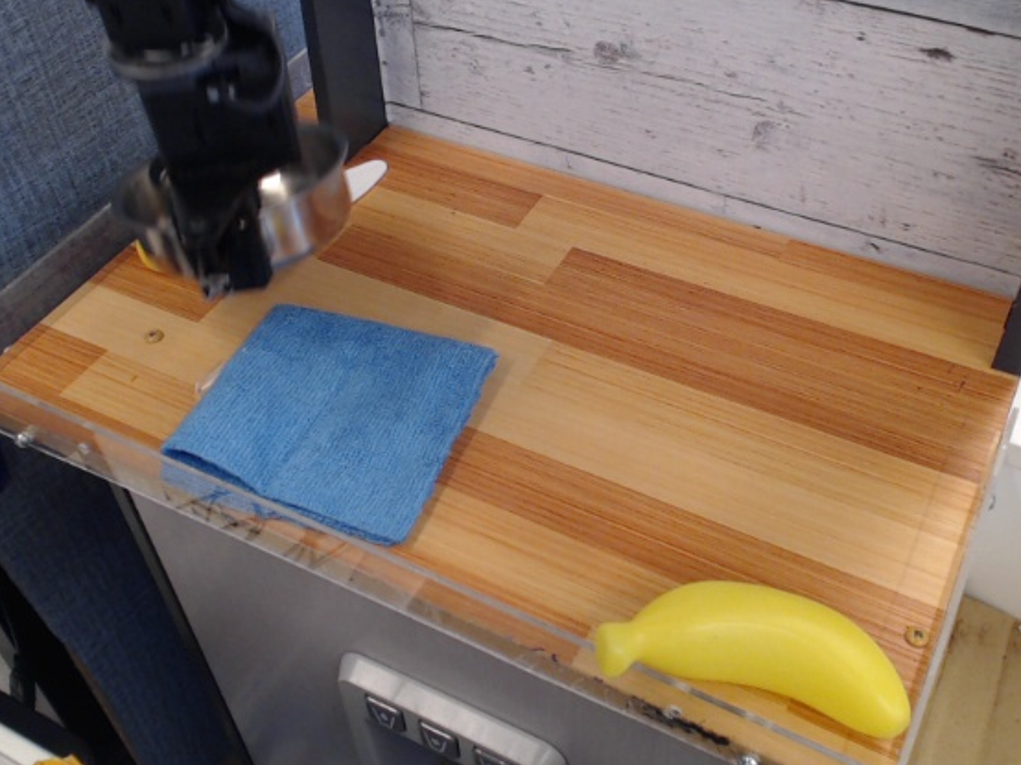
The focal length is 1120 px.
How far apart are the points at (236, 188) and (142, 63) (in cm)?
5.1
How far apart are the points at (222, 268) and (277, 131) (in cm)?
5.1
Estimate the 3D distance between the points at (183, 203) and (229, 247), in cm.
2.5
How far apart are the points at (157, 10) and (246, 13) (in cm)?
3.9
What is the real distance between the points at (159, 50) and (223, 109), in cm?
2.8
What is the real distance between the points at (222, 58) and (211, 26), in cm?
1.5
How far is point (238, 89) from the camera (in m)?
0.376
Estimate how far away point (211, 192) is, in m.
0.389
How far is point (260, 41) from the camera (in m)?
0.373
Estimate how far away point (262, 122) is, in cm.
38.7
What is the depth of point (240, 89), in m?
0.376
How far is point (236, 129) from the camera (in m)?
0.387
